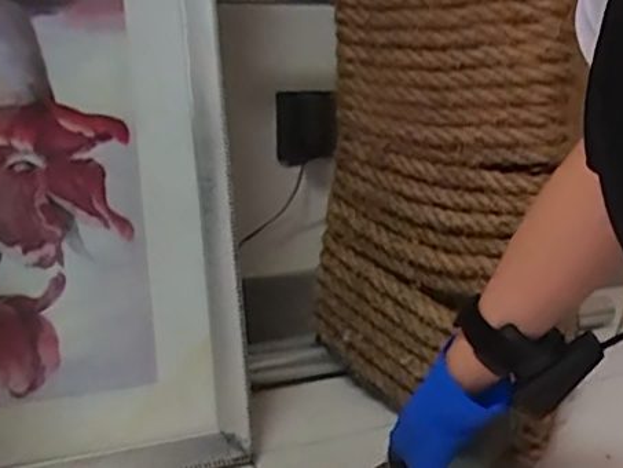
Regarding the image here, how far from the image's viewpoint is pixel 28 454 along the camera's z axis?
0.670 metres

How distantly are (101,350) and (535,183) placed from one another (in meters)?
0.407

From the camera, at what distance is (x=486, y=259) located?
68.1 centimetres

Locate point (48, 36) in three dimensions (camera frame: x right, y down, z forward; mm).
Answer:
(-228, -172, 692)

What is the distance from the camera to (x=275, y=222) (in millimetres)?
1042

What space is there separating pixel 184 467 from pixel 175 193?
9.82 inches

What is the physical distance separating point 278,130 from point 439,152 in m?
0.326

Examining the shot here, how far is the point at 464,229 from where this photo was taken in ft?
2.334

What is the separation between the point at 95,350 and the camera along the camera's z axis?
0.697m

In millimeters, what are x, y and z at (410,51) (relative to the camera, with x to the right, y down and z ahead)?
(97, -178, 759)

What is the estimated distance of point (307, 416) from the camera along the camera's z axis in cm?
80.6

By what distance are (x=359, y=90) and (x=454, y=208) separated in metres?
0.161

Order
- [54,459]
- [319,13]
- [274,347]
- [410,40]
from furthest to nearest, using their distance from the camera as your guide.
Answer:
[319,13]
[274,347]
[410,40]
[54,459]

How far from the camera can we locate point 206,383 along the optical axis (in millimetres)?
742

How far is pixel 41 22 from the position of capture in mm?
683

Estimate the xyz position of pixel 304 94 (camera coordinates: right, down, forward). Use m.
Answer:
(-0.009, -0.185, 1.036)

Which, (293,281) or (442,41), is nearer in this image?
(442,41)

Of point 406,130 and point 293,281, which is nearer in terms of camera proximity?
point 406,130

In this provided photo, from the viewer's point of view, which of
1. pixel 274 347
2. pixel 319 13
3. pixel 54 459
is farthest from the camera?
pixel 319 13

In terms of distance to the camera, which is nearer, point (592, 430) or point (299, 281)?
point (592, 430)

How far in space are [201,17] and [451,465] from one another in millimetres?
437

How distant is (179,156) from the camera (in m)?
0.752

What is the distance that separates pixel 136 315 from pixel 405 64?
349 millimetres
